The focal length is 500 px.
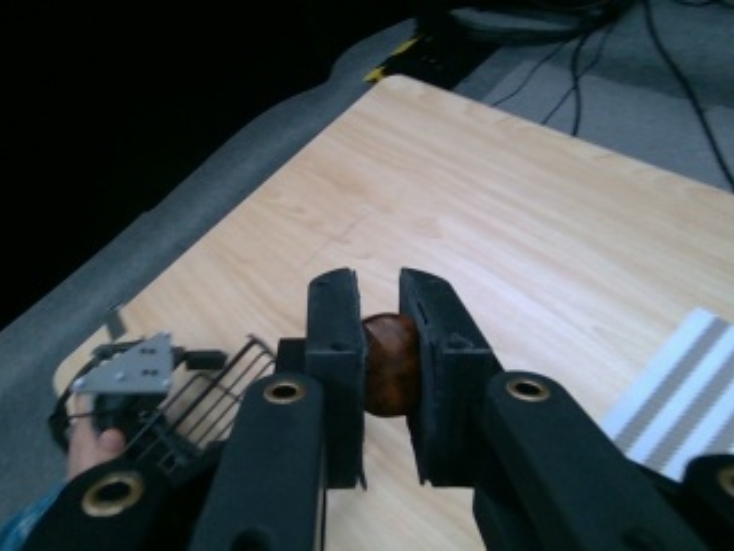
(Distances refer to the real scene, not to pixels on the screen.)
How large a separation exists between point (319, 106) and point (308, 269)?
121.4 centimetres

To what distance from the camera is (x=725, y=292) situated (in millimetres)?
421

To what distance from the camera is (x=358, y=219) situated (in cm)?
57.0

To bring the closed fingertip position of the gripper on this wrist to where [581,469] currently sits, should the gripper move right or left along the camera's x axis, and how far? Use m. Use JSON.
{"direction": "right", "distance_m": 0.022}

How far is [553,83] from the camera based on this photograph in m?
1.512

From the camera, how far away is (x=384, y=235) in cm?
54.8

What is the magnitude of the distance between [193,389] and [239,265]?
15.3 centimetres

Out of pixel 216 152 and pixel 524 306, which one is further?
pixel 216 152

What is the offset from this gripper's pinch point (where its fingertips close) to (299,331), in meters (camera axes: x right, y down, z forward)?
(-0.071, 0.051, 0.395)

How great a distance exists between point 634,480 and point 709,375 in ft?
1.343

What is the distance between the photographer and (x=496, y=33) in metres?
1.638

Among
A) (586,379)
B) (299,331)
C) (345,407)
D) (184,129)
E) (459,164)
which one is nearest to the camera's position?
(345,407)

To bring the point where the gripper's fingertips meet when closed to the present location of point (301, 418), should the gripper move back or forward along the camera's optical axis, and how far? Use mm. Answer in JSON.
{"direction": "back", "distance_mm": 50}

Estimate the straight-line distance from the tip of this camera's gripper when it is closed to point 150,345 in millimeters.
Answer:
350

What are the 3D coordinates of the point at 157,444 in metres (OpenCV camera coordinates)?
(-0.174, 0.140, 0.402)

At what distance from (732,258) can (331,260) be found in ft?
1.190

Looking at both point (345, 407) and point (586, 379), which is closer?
point (345, 407)

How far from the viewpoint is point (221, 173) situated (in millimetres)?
1537

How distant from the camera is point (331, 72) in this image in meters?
1.653

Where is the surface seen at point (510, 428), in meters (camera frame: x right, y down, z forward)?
(0.018, 0.019, 0.063)

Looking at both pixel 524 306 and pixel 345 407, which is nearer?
pixel 345 407

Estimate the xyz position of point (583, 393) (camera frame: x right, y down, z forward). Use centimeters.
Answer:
(17.1, 9.4, 40.6)

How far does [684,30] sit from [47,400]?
82.31 inches

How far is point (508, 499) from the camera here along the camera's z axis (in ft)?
0.225

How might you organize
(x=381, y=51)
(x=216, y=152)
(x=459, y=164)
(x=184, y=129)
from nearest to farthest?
(x=459, y=164) → (x=184, y=129) → (x=216, y=152) → (x=381, y=51)

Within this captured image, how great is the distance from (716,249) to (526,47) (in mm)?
1407

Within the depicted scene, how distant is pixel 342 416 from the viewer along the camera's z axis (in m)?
0.076
